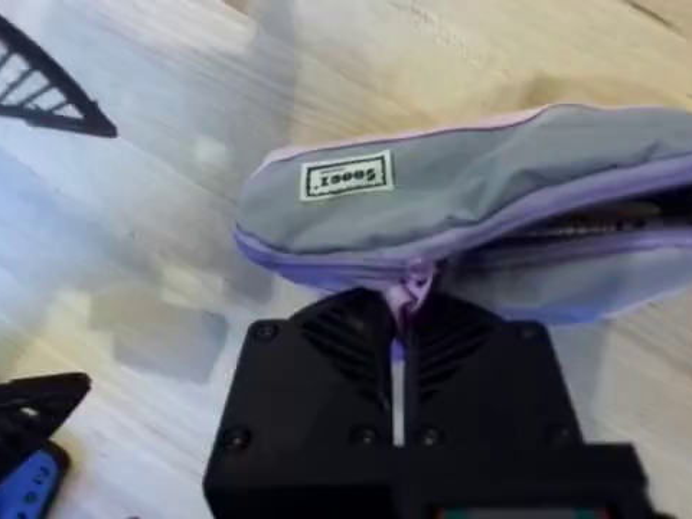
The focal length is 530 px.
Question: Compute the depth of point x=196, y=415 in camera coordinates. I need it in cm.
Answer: 32.5 centimeters

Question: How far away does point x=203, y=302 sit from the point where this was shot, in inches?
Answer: 12.3 inches

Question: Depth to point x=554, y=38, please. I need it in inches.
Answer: 9.6 inches

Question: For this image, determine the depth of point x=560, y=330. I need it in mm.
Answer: 263 millimeters

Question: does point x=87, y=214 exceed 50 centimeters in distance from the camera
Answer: no

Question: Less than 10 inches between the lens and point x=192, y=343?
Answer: no

